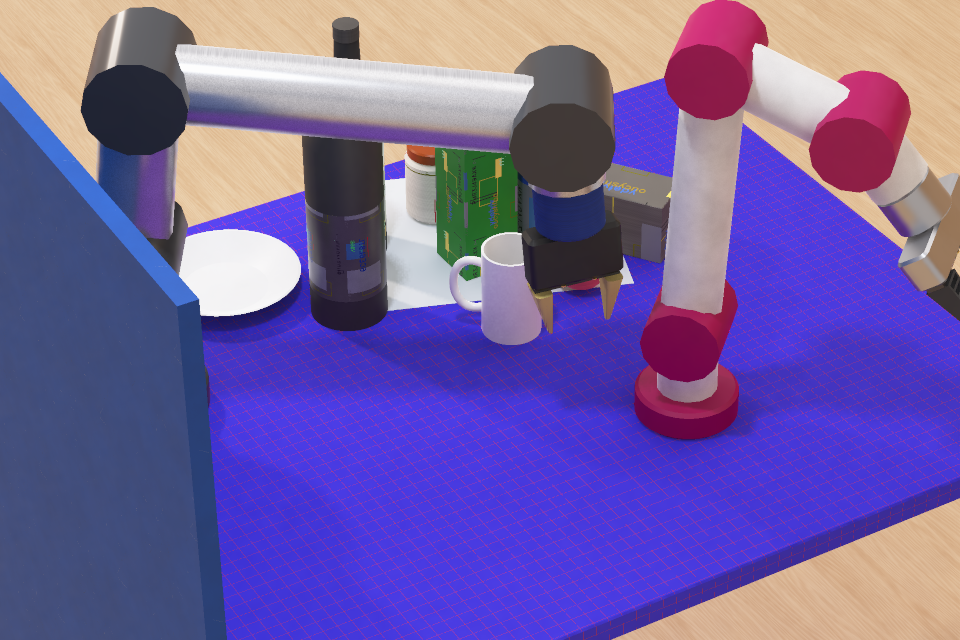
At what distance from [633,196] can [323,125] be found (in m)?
0.553

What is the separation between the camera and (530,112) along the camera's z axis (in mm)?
2826

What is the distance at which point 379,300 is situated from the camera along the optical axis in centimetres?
320.7

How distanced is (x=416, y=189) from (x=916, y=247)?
0.747 metres

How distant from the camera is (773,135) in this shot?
4971mm

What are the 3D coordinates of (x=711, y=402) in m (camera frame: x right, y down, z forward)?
(0.247, 0.088, 3.037)

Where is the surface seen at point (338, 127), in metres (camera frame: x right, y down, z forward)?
(-0.142, -0.193, 2.854)

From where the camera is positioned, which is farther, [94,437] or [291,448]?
[291,448]

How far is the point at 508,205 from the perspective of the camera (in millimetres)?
3261

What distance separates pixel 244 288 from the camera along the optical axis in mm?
3273

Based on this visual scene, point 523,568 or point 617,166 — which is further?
point 617,166

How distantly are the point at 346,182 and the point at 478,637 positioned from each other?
0.572m

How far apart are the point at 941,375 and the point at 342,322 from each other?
670mm

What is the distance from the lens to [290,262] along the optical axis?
328.7 centimetres

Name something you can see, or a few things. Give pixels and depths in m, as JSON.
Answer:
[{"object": "mug", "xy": [501, 291], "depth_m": 3.145}, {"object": "plate", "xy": [238, 270], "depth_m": 3.303}]

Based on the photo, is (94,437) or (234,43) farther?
(234,43)

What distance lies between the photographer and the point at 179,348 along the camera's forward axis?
2.339m

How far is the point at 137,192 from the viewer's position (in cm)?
289.5
